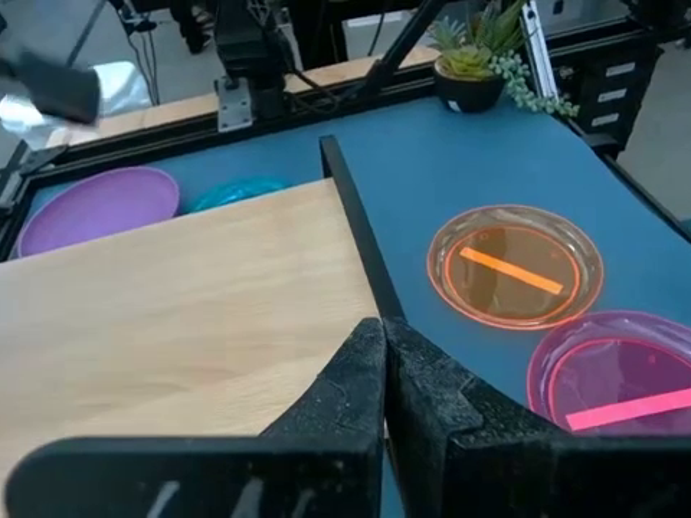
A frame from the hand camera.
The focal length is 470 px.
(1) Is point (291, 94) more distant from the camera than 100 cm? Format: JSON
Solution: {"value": false}
